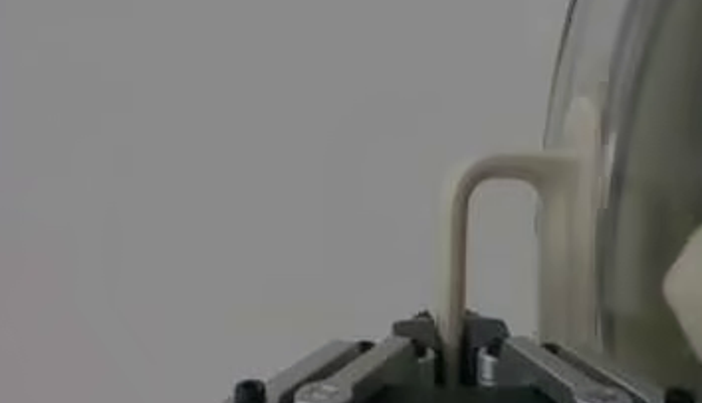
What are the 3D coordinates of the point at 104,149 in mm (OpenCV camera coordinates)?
(-201, -43, 557)

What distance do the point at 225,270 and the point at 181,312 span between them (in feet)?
0.162

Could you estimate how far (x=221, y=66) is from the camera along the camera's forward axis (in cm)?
54.4

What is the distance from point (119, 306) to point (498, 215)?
319 mm

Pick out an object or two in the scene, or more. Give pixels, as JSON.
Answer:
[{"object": "round clear glass cover", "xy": [657, 96]}]

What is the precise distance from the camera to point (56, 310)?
56.8cm

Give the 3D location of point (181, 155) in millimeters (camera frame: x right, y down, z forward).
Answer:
(-138, -38, 553)

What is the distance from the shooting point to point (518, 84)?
1.702ft

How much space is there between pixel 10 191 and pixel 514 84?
423mm

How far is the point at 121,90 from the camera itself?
0.550 meters

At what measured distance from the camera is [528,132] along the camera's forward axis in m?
0.520

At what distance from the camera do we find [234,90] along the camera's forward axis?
21.47 inches

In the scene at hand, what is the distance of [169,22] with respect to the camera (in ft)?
1.768

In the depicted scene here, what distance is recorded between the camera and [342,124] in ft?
1.766

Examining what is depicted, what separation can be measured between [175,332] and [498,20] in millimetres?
367
